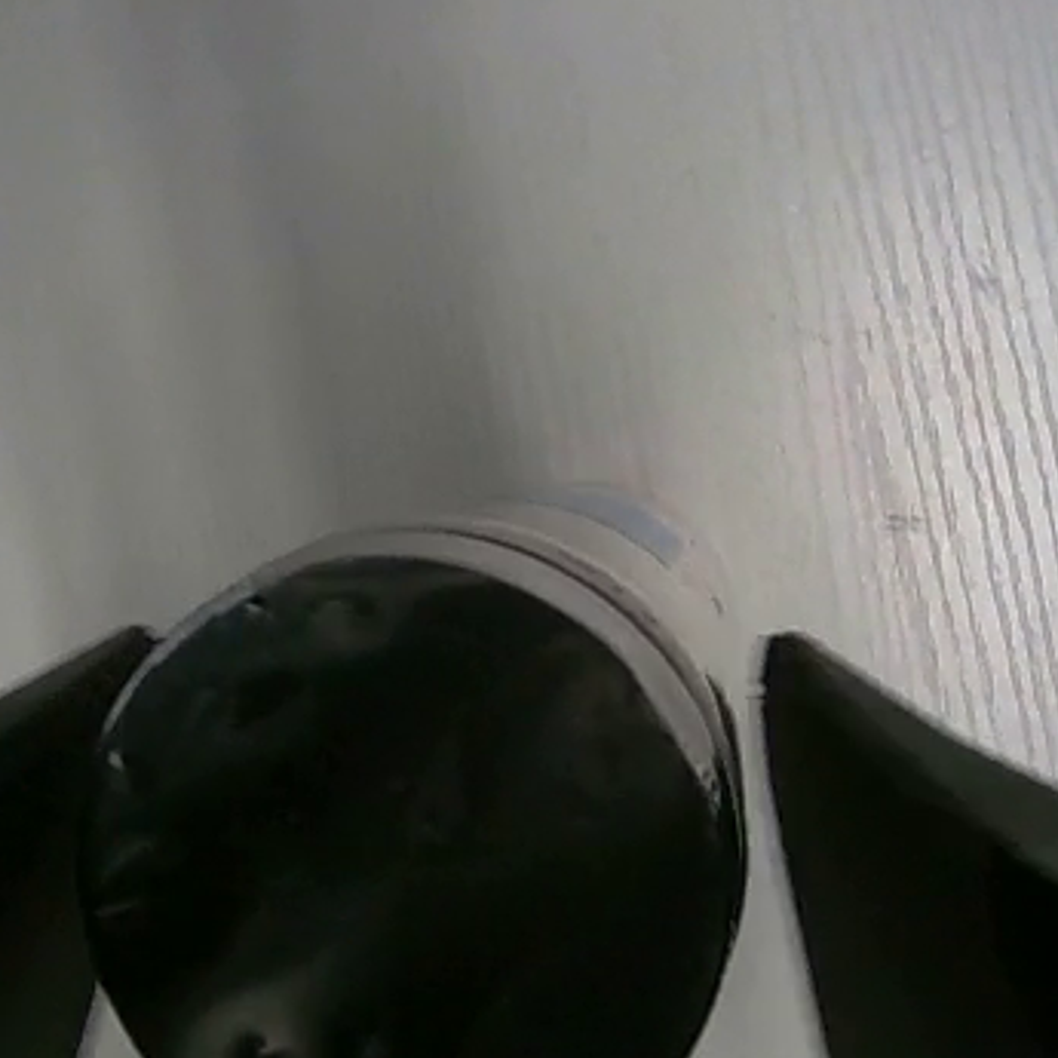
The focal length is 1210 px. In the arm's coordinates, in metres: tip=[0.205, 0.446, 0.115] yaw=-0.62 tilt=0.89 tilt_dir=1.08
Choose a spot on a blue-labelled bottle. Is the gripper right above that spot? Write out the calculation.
Blue-labelled bottle: pixel (418, 875)
Going straight down, the gripper lands at: (462, 654)
Offset right in the image ≈ 0.007 m (as if seen from straight overhead; perspective puts the point's pixel left of the landing spot)
Offset up in the image ≈ -0.011 m
Image right, in the arm's axes = (cos(yaw), sin(yaw)) = (cos(-0.62), sin(-0.62)) = (0.814, -0.581)
Image up, in the arm's axes = (-sin(yaw), cos(yaw)) = (0.581, 0.814)
Move = offset right · image right + offset up · image up = 0.007 · (0.814, -0.581) + (-0.011) · (0.581, 0.814) = (-0.001, -0.013) m
Goal = tip + move = (0.205, 0.446) + (-0.001, -0.013) = (0.204, 0.433) m
Distance to move = √((-0.001)² + (-0.013)²) = 0.013 m
Lined up (within 0.02 m)? 0.013 < 0.02, so yes
